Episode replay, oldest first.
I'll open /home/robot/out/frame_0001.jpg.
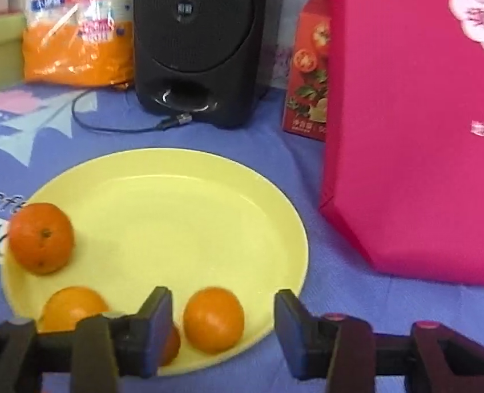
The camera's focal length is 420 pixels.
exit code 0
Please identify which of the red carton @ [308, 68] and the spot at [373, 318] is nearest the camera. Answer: the spot at [373, 318]
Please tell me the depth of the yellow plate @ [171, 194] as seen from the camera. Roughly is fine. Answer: 0.31 m
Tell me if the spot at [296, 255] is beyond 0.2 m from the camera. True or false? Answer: true
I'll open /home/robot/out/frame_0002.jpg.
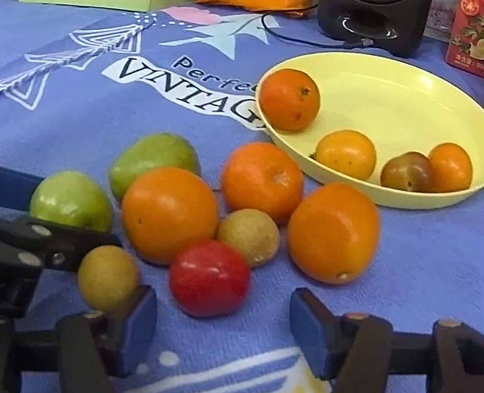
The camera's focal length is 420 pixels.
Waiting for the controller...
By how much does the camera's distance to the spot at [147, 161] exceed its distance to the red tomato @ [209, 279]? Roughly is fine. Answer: 0.05 m
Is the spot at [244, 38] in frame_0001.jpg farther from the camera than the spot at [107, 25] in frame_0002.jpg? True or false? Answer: false
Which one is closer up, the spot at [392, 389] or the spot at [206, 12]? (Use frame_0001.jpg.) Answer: the spot at [392, 389]
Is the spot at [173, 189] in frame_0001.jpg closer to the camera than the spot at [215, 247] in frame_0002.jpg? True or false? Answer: false
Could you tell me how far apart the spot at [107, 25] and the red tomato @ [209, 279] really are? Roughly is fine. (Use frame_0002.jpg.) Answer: 0.38 m
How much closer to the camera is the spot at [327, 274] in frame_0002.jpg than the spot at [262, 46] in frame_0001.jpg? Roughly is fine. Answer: 0.20 m
